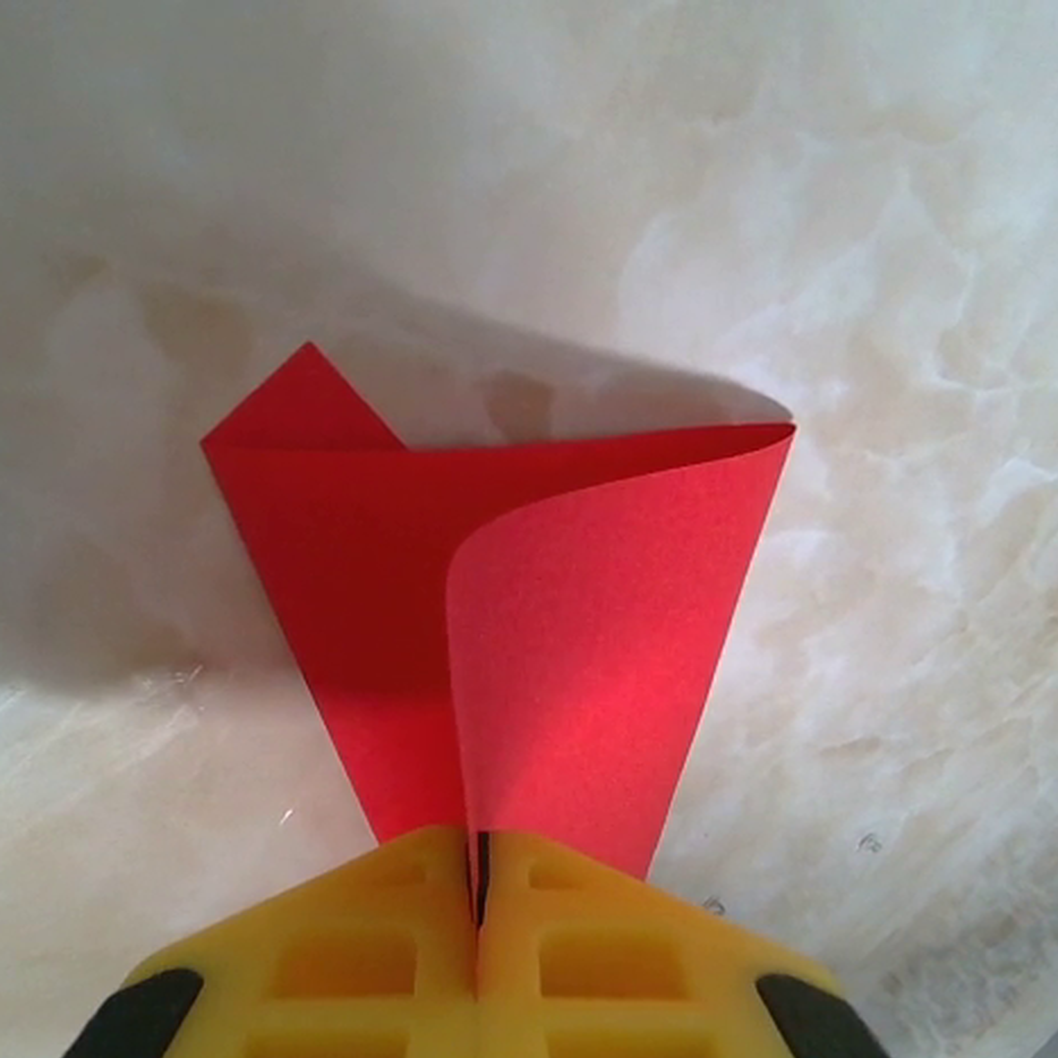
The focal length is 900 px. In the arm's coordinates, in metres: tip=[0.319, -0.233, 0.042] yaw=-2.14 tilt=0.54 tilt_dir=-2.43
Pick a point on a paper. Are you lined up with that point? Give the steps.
Paper: at (544, 612)
Spot straight below the gripper: (378, 724)
Gap right in the image ~ 0.024 m
Gap up in the image ~ 0.009 m
Image right, in the arm's axes = (cos(yaw), sin(yaw)) = (cos(-2.14), sin(-2.14)) = (-0.539, -0.842)
Image up, in the arm's axes = (-sin(yaw), cos(yaw)) = (0.842, -0.539)
Move = gap right * image right + gap up * image up = 0.024 * (-0.539, -0.842) + 0.009 * (0.842, -0.539) = (-0.005, -0.025) m
Goal = tip + move = (0.319, -0.233) + (-0.005, -0.025) = (0.314, -0.258) m
Distance to move = sqrt((-0.005)**2 + (-0.025)**2) = 0.025 m
Lined up (within 0.02 m)? 0.025 >= 0.02, so no
